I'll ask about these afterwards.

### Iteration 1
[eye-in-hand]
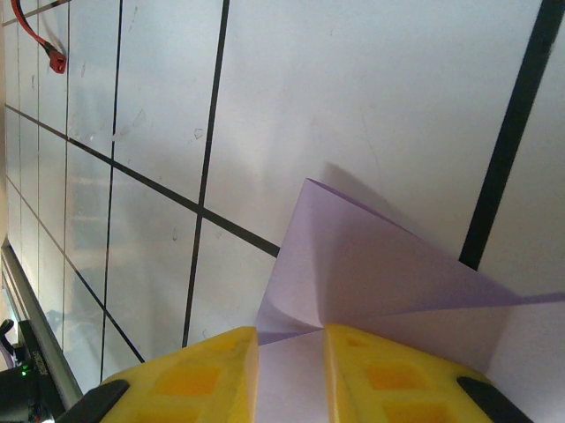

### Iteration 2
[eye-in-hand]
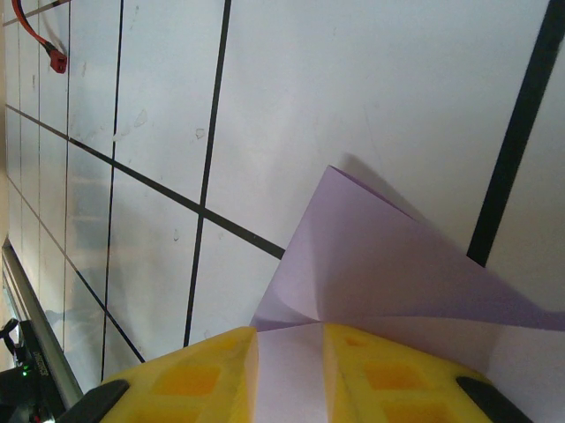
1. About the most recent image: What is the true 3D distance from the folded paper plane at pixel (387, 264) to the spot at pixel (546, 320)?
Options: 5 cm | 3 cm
3 cm
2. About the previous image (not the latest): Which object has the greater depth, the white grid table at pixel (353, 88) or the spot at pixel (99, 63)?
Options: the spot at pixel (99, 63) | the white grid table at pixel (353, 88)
the spot at pixel (99, 63)
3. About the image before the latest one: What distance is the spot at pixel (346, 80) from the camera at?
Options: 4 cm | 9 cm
9 cm
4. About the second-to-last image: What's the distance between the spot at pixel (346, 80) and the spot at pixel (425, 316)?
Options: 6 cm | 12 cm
6 cm
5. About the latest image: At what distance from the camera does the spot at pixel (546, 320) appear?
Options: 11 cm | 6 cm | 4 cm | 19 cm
6 cm
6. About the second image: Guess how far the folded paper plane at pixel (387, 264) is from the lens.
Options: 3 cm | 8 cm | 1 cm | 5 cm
8 cm
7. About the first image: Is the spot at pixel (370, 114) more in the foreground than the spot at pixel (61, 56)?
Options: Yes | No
Yes
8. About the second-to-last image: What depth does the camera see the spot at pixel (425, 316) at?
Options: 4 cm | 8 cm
8 cm
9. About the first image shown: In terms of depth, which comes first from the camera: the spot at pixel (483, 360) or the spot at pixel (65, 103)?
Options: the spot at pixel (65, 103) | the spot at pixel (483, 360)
the spot at pixel (483, 360)
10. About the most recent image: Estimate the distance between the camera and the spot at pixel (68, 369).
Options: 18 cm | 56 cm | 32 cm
32 cm
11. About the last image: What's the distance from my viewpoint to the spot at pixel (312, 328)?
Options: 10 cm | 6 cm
10 cm
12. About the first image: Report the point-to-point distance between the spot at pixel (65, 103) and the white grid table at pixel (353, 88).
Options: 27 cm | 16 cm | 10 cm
27 cm
